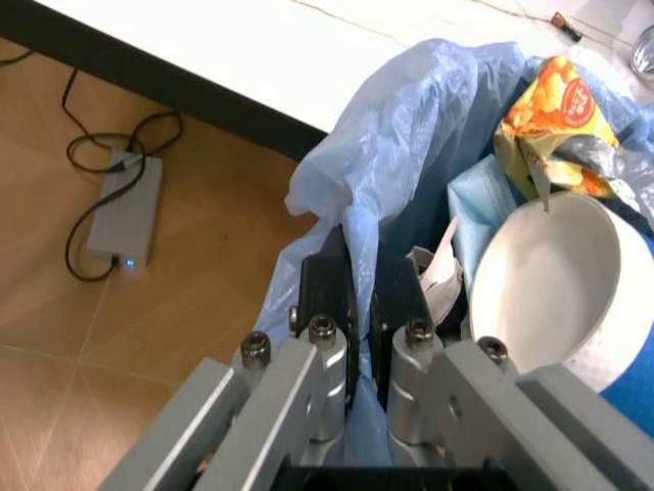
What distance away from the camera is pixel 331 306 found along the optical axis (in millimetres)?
102

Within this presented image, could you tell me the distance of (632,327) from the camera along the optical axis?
0.367 ft

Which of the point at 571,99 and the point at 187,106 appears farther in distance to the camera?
the point at 187,106

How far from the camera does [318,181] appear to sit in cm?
14.5

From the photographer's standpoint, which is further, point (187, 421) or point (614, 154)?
point (614, 154)

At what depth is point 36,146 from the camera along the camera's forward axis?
918 millimetres

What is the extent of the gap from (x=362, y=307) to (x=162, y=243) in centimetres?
96.1

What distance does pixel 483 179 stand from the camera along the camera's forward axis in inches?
6.19

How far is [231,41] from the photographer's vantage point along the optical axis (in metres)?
0.23

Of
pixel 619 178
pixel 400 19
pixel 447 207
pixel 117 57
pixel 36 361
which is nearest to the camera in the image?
pixel 619 178

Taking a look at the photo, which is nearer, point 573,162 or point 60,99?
point 573,162

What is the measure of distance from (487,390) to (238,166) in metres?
1.13

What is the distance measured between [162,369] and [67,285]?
0.29m

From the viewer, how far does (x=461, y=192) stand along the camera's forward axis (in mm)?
158

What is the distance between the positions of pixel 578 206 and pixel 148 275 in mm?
965

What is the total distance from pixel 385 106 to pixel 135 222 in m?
0.94

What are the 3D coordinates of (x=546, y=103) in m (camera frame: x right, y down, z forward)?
(0.100, -0.051, 0.149)

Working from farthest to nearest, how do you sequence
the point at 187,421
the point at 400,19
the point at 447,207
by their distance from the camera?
the point at 400,19 > the point at 447,207 > the point at 187,421

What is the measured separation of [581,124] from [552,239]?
0.152 feet

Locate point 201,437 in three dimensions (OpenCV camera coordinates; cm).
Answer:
(-2.7, 3.0, 7.1)

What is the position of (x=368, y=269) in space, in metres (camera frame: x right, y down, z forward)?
(0.014, 0.004, 0.110)

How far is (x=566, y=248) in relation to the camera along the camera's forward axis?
13.2cm

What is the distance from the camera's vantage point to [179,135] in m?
1.09
